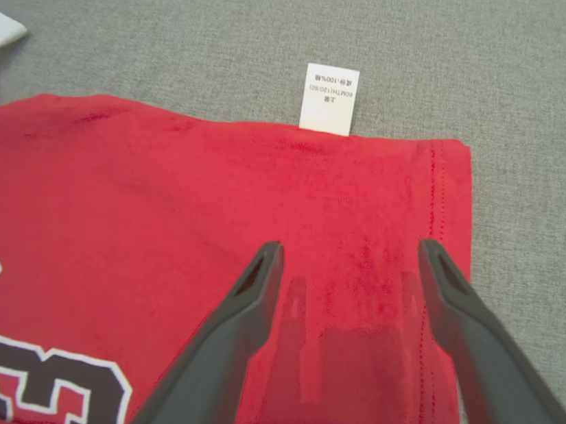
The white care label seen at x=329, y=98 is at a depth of 0.17 m.
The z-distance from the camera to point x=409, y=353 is 0.13 m.
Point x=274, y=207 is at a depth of 0.16 m.
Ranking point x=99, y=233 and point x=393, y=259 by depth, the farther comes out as point x=99, y=233.
